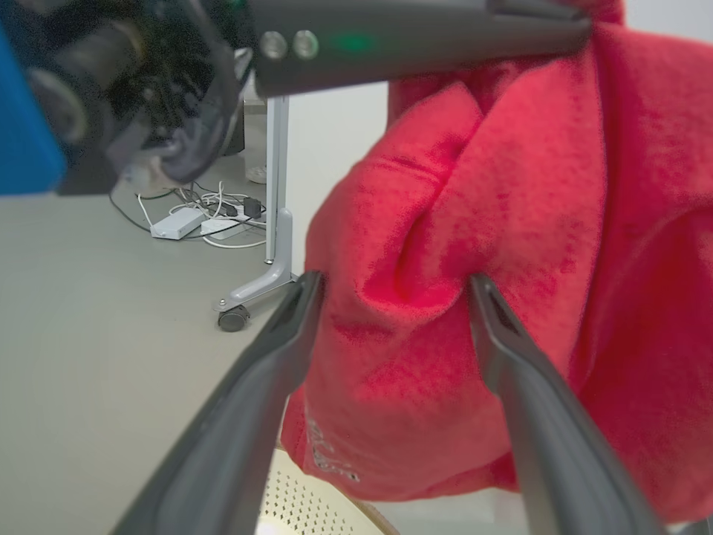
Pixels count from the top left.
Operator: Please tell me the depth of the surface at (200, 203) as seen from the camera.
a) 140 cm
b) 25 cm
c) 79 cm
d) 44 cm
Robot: a
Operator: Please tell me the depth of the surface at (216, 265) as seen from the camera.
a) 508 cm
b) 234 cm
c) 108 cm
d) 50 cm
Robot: c
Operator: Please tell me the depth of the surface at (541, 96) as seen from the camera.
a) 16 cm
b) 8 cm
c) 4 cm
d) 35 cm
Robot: b
